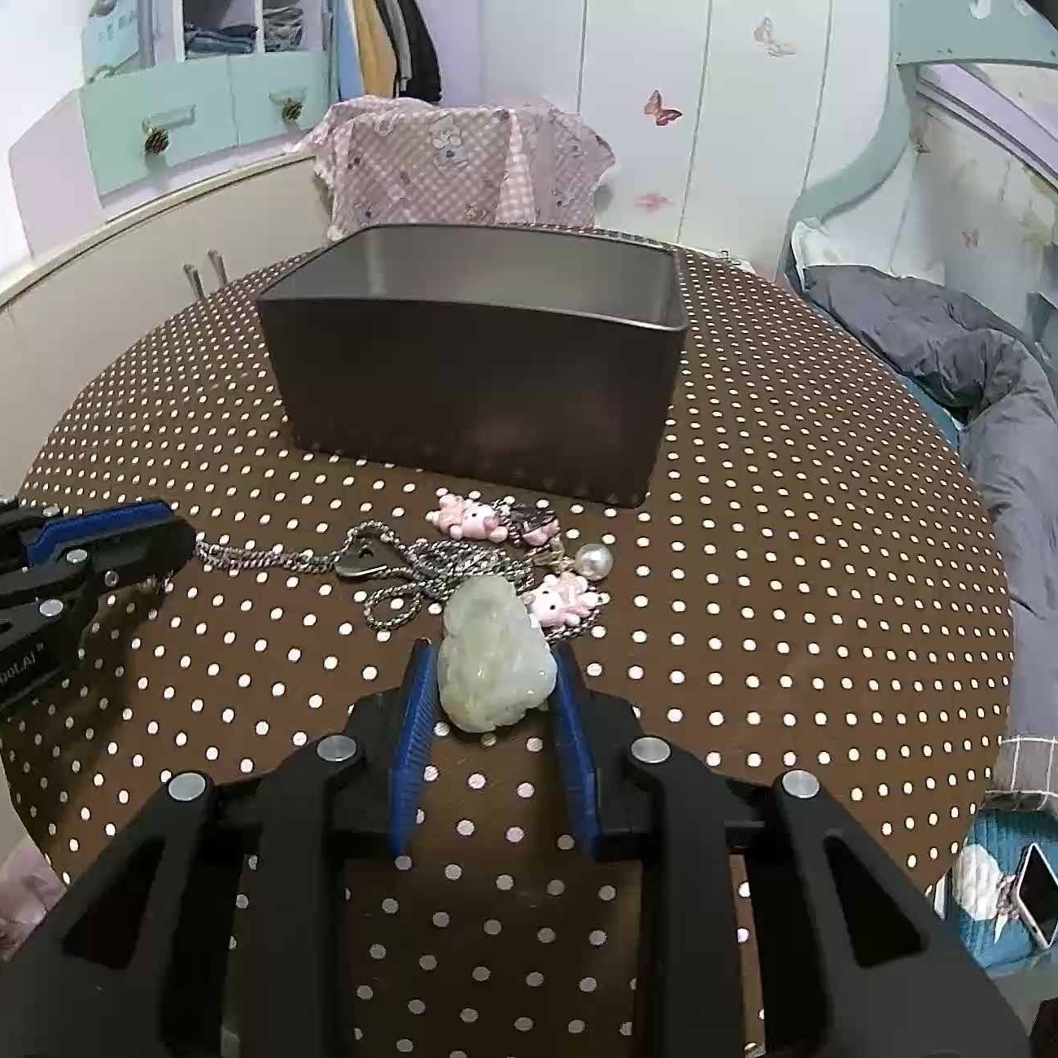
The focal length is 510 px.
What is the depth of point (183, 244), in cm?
65.8
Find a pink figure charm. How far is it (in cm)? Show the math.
Pixel: (465, 519)
Endpoints: (436, 511), (508, 533)
Size in the image = sqrt((508 - 436)**2 + (533 - 511)**2) = 75 px
True size ~ 2.5 cm
Depth = focal length * true size / size in the image = 510 * 2.5 / 75 = 17.0 cm
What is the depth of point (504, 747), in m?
0.117
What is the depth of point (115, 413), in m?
0.225
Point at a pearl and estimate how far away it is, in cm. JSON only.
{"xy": [592, 560], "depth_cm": 14.9}
